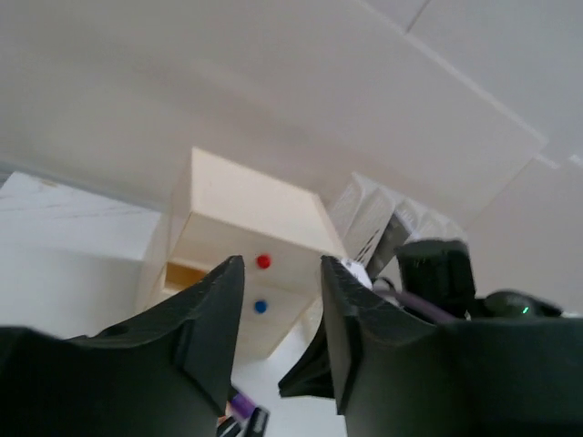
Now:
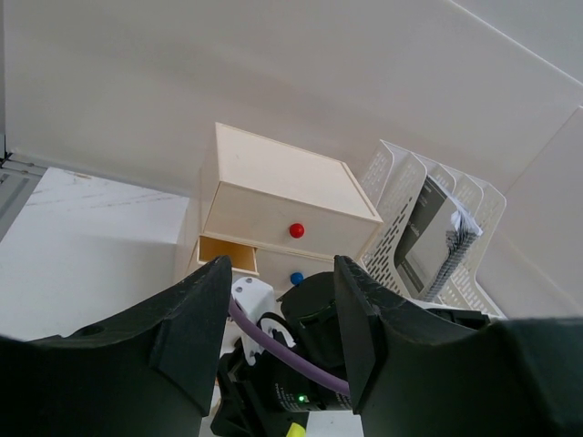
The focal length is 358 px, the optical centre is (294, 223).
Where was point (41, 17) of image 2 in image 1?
[20, 22]
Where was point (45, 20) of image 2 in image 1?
[24, 26]
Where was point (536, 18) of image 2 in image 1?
[499, 74]
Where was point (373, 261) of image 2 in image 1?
hidden
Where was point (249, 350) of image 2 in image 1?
hidden
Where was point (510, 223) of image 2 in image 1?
hidden
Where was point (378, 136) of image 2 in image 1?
[351, 167]
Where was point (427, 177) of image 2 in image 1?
[395, 211]
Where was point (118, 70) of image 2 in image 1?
[98, 82]
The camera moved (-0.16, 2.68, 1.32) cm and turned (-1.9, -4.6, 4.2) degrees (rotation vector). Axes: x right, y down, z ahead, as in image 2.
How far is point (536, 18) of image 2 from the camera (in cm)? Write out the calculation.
Match in image 1: (499, 74)
Lens distortion: small
Without the rotation = (499, 74) rotated by (1.9, 4.6, -4.2) degrees = (530, 35)
Disparity in y = 35 − 18 = 17 px
Pixels from centre = 35 − 223 = -188 px
Depth = (focal length × move down − pixels from centre × move ahead) ÷ disparity = (358 × 2.68 − (-188) × 1.32) ÷ 17 = (959.44 − (-248.16)) ÷ 17 = 1207.6 ÷ 17 = 71.0 cm
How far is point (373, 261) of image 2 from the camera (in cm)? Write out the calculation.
Match in image 1: hidden, so can't triangulate
Estimated depth ≈ 78.9 cm
